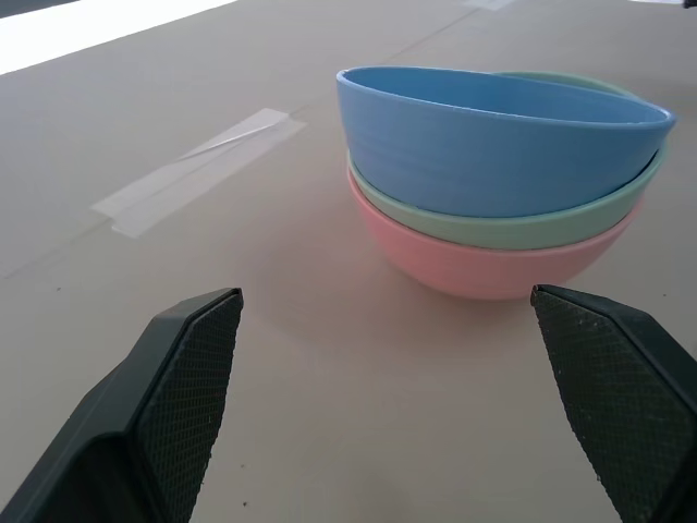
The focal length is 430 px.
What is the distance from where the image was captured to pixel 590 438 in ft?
0.256

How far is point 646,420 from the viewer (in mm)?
64

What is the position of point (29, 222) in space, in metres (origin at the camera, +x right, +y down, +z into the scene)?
(-0.226, -0.029, 0.300)

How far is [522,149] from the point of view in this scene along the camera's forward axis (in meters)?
0.147

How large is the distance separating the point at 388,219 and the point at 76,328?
0.176m

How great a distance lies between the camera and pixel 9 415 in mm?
194

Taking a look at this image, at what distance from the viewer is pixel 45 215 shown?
0.304m

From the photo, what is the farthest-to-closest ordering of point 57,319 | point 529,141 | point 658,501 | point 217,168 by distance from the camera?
point 217,168
point 57,319
point 529,141
point 658,501

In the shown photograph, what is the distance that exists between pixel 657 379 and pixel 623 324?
0.039ft

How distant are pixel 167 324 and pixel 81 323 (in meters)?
0.193

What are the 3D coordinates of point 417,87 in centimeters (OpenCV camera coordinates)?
(4.0, -10.2, 24.8)

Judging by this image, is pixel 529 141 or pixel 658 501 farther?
pixel 529 141

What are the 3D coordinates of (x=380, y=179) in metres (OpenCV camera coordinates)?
(0.014, -0.037, 0.187)

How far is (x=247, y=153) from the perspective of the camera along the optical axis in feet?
1.135

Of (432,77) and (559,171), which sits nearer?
(559,171)

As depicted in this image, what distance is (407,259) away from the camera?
0.653 ft

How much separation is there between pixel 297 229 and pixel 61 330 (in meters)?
0.143

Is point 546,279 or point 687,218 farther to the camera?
point 687,218

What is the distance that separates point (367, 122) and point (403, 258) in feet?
0.211

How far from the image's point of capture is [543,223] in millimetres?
163

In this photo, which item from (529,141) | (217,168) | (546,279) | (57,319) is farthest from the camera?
(217,168)

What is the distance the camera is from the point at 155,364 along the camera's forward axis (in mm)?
64

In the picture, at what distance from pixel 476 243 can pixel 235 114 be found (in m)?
0.301
